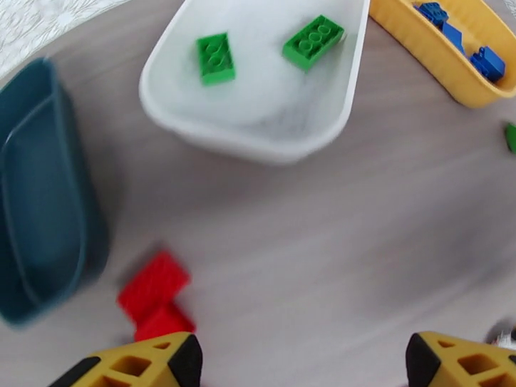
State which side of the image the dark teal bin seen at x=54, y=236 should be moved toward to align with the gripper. right
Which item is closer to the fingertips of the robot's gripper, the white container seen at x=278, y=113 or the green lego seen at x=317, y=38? the white container
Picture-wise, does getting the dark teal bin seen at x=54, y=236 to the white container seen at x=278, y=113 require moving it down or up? up
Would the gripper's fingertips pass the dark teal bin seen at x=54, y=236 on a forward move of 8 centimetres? nope
